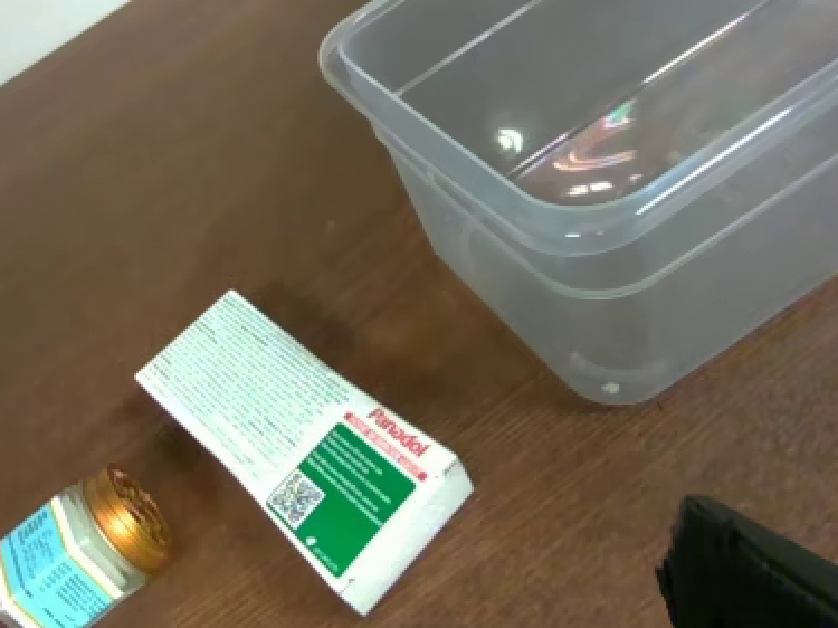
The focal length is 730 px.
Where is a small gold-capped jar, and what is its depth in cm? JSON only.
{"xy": [83, 553], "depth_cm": 22.3}
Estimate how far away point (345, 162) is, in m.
0.355
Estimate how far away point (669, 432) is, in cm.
21.8
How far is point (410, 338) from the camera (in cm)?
27.4
